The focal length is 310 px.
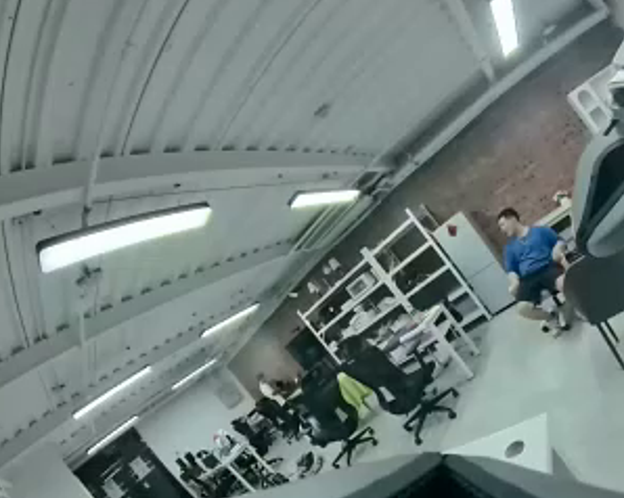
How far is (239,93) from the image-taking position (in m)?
2.265

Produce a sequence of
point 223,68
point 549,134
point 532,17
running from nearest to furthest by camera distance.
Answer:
1. point 223,68
2. point 532,17
3. point 549,134

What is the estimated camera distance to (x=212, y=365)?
6146 millimetres

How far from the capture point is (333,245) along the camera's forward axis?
230.93 inches

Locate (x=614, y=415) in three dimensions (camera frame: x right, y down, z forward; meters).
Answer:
(1.519, 0.860, 0.989)

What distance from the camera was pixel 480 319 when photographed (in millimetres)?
4188

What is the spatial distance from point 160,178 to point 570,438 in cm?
297.2

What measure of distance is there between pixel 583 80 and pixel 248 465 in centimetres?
843.2

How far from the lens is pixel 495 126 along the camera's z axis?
400.4cm

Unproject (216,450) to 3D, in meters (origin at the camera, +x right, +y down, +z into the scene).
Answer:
(-1.972, 3.524, 5.366)

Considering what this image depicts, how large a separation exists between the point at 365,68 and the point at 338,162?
48.90 inches

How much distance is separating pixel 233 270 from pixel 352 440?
2.688 metres

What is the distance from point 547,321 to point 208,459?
241.19 inches

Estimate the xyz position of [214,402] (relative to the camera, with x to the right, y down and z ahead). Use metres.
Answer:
(-2.090, 2.933, 6.165)

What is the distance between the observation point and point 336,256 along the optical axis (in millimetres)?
5917

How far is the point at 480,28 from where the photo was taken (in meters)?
2.732

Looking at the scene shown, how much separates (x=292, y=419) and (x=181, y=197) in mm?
4490

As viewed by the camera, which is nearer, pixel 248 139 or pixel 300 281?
pixel 248 139

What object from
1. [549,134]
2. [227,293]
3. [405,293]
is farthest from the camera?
[227,293]

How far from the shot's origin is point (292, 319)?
19.358 ft

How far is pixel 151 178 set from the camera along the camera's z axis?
2.131m

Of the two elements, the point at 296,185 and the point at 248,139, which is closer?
the point at 248,139

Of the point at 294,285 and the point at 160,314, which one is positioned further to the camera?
the point at 294,285
